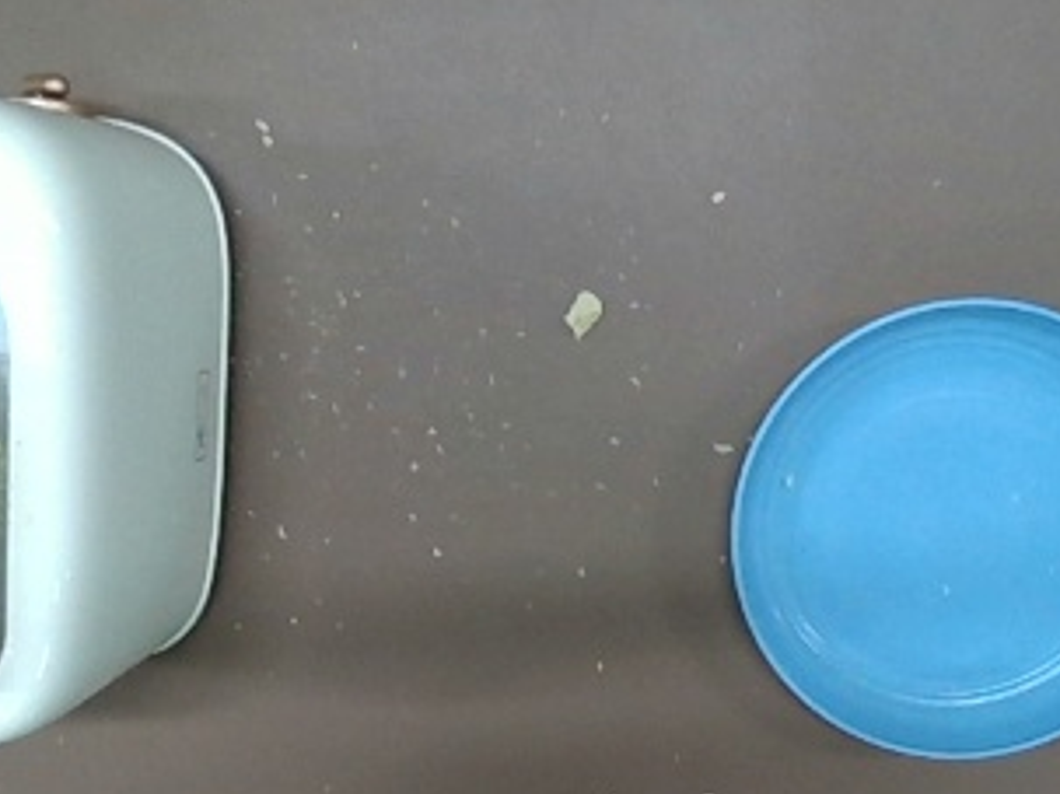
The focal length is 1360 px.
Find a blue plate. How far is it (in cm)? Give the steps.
Position in the image: (974, 487)
Endpoints: (967, 302), (967, 757)
Size in pixels = 757 - 302 = 455 px
Real size: about 19.8 cm
Distance = focal length * real size / size in pixels = 1360 * 19.8 / 455 = 59.2 cm
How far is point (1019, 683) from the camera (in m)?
0.60
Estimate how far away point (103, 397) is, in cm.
45.9
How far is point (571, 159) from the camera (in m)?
0.57
